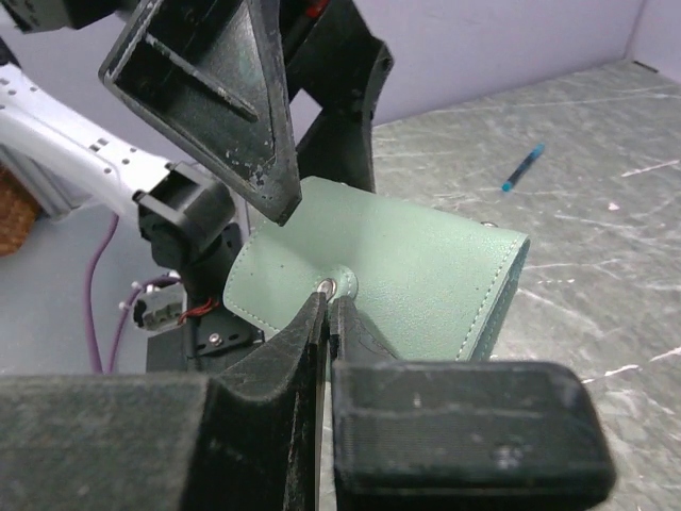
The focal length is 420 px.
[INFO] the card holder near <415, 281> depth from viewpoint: 5.9in
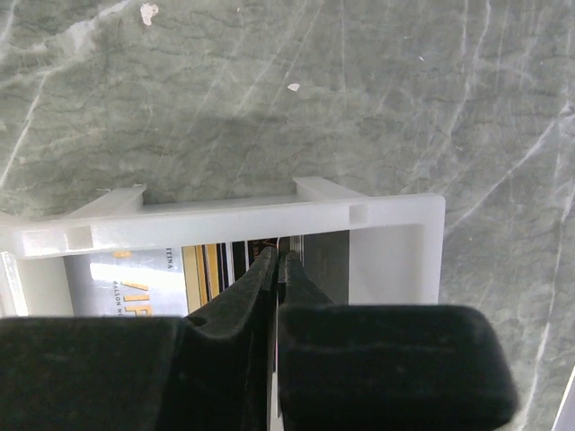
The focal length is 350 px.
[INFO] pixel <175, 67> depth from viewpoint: 6.7in
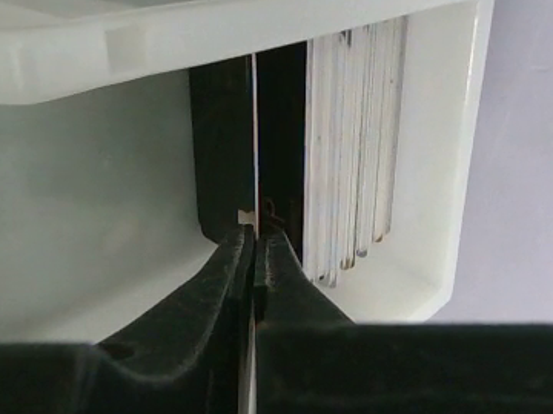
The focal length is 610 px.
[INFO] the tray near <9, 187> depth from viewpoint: 6.7in
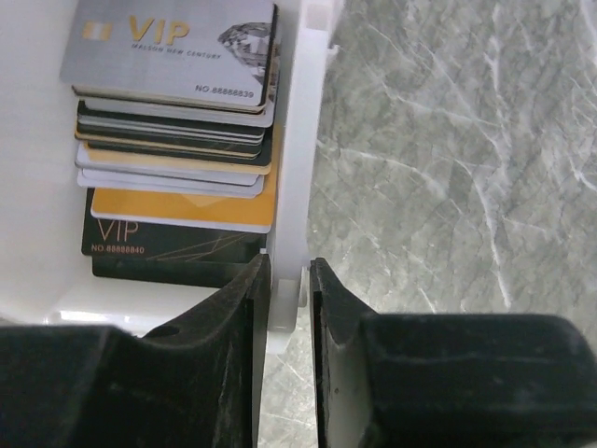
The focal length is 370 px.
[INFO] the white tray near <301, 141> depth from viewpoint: 4.8in
